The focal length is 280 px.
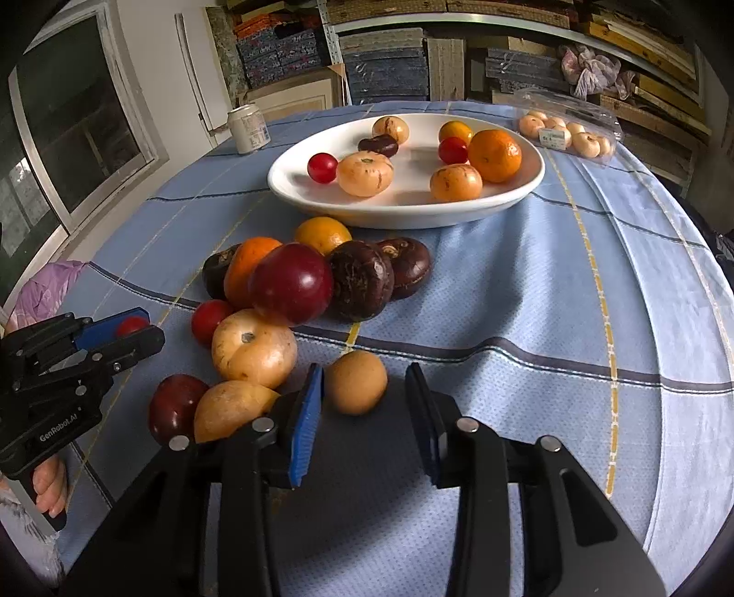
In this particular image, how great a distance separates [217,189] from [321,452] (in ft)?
1.216

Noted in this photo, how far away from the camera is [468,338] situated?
13.8 centimetres

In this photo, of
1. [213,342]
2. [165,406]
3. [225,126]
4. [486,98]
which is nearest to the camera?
[165,406]

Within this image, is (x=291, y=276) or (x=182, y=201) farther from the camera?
(x=182, y=201)

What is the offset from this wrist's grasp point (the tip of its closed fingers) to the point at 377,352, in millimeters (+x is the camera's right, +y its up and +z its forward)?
(7, 11, 14)

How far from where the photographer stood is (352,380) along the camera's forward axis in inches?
4.31

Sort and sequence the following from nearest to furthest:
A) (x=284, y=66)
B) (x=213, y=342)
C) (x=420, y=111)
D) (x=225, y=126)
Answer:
(x=213, y=342) < (x=420, y=111) < (x=284, y=66) < (x=225, y=126)

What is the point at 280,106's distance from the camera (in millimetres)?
1160

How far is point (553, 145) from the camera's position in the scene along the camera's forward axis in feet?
0.918

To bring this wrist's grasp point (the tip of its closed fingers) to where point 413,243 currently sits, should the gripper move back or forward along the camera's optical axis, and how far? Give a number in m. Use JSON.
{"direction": "forward", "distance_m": 0.030}

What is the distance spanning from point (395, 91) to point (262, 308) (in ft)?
4.559

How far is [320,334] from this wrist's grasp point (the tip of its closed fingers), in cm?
4.1

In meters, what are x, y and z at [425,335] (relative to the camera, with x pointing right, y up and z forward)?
(0.033, -0.017, 0.144)

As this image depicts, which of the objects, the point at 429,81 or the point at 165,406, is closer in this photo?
the point at 165,406

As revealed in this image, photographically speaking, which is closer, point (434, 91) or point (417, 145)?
point (417, 145)

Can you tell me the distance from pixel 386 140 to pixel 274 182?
0.130 meters

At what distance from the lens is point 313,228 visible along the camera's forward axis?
162mm

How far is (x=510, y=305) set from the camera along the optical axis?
135 millimetres

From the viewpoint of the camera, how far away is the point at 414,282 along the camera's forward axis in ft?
0.490

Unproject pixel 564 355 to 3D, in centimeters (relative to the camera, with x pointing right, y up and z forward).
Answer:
(10.6, -2.8, 11.9)

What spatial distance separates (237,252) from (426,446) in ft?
0.460

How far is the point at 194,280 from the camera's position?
0.692 feet

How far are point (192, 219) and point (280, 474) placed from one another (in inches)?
13.24

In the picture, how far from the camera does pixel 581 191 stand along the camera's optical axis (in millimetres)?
209

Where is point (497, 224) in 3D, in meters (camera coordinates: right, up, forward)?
(0.102, 0.059, 0.192)

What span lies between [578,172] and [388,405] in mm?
338

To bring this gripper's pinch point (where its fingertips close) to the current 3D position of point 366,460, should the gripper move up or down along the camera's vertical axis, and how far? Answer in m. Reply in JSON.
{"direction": "down", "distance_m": 0.031}
